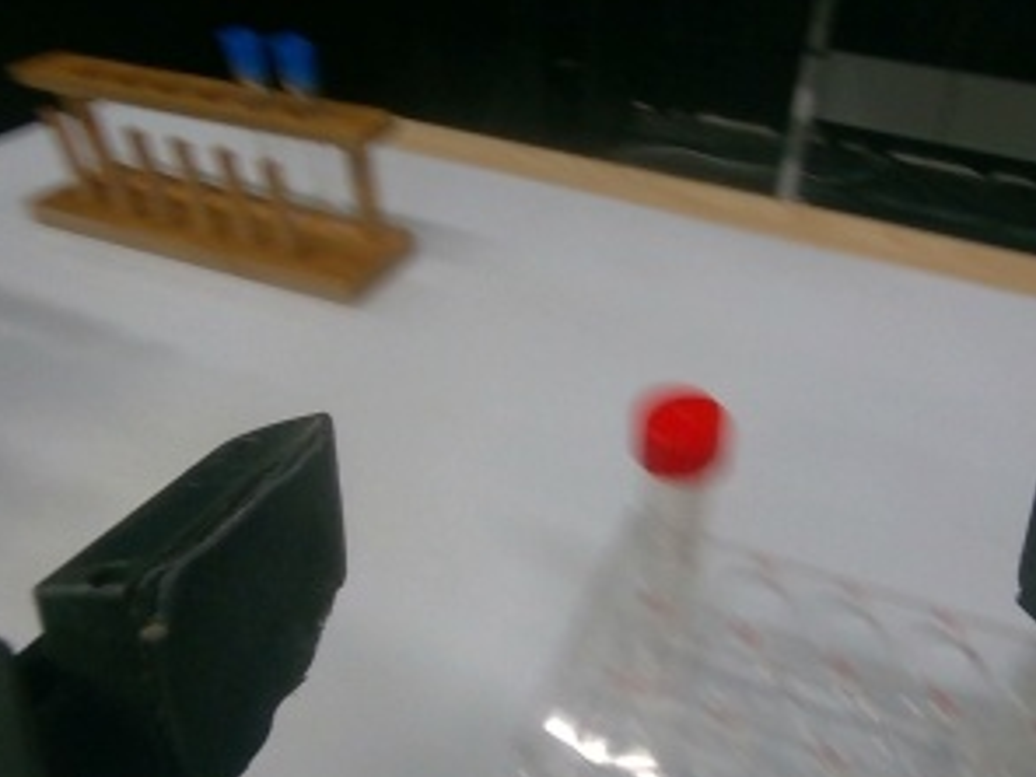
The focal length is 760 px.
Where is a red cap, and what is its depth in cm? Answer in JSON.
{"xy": [684, 418], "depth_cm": 16.7}
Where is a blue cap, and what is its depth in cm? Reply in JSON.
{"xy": [292, 50], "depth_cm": 38.3}
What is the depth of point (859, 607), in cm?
19.7
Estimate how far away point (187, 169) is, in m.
0.416
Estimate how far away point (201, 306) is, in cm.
41.7
